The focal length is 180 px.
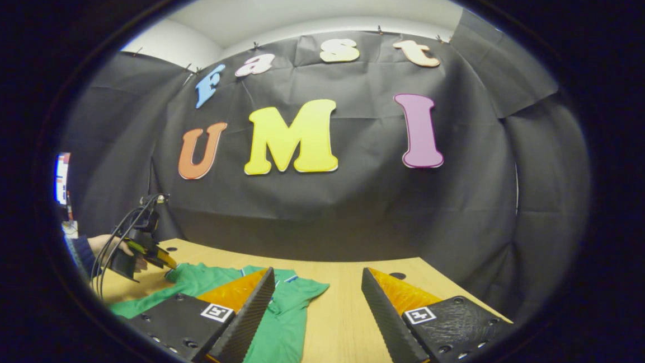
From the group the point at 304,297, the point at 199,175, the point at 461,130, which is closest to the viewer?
the point at 304,297

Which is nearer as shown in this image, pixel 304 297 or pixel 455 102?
pixel 304 297

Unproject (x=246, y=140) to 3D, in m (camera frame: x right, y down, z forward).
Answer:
(-0.301, -0.188, 0.657)

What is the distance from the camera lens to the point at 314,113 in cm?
62.7

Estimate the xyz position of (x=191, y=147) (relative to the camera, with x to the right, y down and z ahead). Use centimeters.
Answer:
(-65.4, -20.8, 70.2)

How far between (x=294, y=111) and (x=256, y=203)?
42.1cm

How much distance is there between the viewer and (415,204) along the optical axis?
0.526 m

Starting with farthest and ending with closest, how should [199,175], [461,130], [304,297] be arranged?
[199,175], [461,130], [304,297]

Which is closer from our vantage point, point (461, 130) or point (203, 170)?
point (461, 130)

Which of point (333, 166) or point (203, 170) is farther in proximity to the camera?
point (203, 170)

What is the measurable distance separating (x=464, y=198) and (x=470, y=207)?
51 millimetres

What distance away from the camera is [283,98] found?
26.18 inches

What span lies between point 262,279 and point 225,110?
2.884 feet

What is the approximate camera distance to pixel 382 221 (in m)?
0.544

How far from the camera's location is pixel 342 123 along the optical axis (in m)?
0.597

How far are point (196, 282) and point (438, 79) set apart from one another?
1.210 metres

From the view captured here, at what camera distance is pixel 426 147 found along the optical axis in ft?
1.674

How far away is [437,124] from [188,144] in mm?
1107

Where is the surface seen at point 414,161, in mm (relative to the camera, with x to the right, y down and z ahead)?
(293, -76, 514)

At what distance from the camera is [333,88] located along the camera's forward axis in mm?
637

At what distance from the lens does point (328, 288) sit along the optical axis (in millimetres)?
392

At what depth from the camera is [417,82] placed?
0.560m

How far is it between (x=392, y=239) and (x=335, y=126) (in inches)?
19.09
